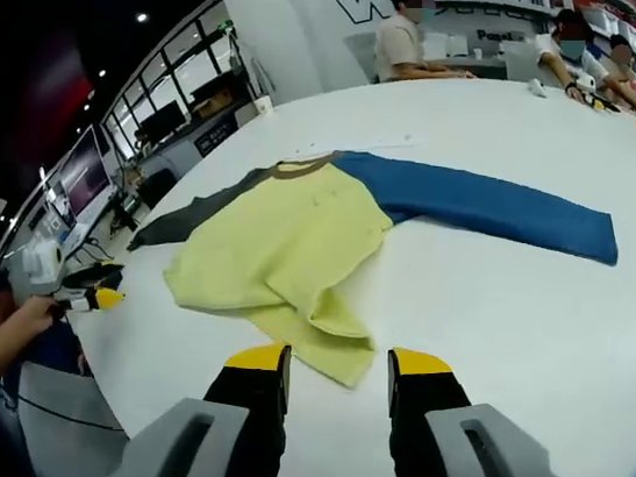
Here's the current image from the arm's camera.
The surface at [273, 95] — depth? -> 238.3 cm
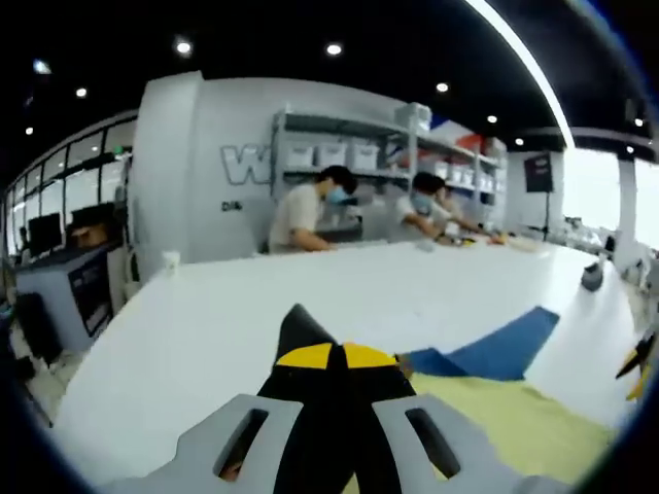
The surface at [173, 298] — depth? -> 39.3 cm
